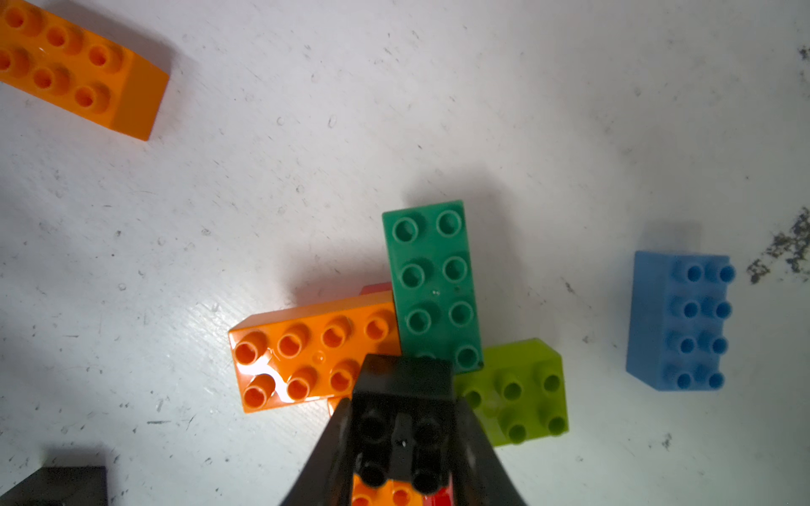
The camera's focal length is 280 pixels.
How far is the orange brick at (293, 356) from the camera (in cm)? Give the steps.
True size ≈ 6.3 cm
Edges: (235, 367), (398, 337)
Apparent size = sqrt((398 - 235)^2 + (367 - 337)^2) = 166 px
Depth = focal length * true size / apparent size = 280 * 6.3 / 166 = 10.6 cm
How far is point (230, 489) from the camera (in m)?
0.151
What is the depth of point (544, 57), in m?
0.143
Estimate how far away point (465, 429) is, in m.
0.078
